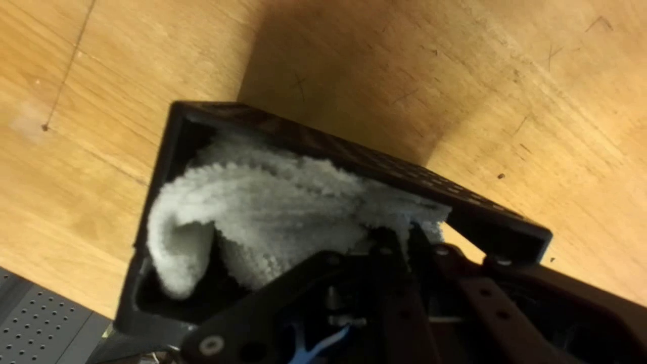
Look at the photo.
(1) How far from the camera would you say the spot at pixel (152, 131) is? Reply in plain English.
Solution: Its depth is about 24.9 cm.
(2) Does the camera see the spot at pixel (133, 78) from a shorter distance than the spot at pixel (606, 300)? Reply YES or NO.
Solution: NO
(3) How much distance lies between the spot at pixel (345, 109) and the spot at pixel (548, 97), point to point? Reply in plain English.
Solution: About 12.7 cm, straight-line.
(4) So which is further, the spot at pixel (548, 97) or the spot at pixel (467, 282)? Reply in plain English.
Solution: The spot at pixel (548, 97) is more distant.
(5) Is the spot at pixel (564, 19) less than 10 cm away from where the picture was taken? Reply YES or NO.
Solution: NO
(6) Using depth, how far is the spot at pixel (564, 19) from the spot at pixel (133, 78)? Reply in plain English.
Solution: roughly 25.9 cm
